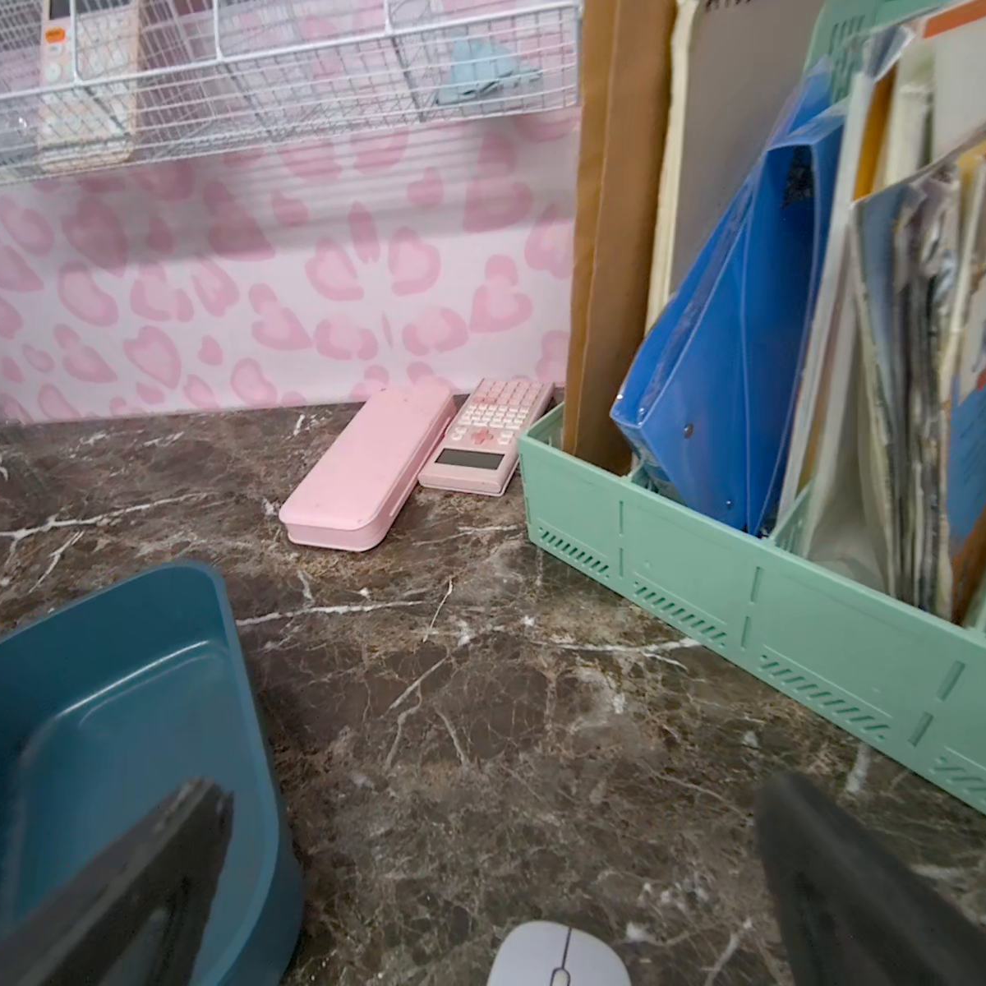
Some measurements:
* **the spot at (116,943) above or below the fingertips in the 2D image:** below
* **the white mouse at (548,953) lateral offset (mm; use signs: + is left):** -25
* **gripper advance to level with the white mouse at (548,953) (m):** 0.06
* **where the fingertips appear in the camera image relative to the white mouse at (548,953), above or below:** above
